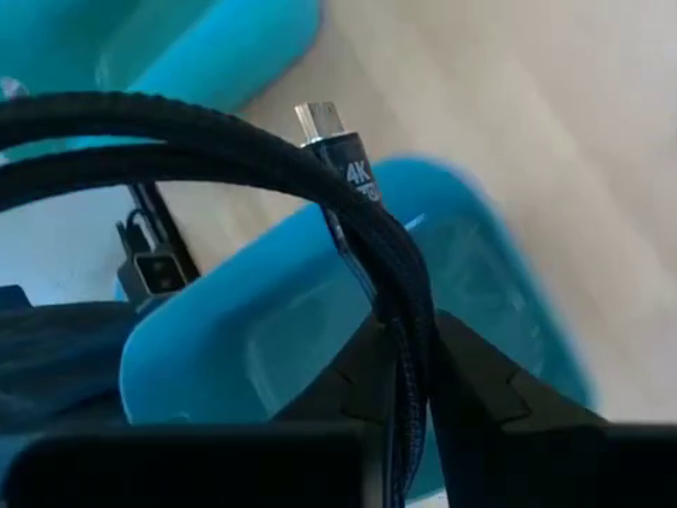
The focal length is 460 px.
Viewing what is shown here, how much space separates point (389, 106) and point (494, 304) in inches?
6.78

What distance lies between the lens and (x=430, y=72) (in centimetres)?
34.5

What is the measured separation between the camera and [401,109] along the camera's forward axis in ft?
1.17

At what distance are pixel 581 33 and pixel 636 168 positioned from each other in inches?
3.93

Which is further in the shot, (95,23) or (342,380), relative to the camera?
(95,23)

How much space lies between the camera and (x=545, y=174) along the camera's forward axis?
1.027ft

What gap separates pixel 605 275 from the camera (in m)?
0.30

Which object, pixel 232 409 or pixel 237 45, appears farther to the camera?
pixel 232 409

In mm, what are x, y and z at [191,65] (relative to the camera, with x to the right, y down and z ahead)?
(-98, -126, 313)

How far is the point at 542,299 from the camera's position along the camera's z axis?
30.4 centimetres

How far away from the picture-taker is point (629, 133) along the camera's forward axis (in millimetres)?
290

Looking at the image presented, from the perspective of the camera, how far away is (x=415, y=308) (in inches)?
3.53

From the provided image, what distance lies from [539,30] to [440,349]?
1.019 ft

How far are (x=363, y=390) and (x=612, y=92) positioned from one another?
0.32m

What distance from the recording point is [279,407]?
410mm

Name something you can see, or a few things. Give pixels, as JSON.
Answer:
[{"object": "black braided cable", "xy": [203, 147]}]

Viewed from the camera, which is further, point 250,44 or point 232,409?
point 232,409

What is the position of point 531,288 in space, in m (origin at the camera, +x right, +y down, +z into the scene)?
(0.132, 0.024, 0.305)
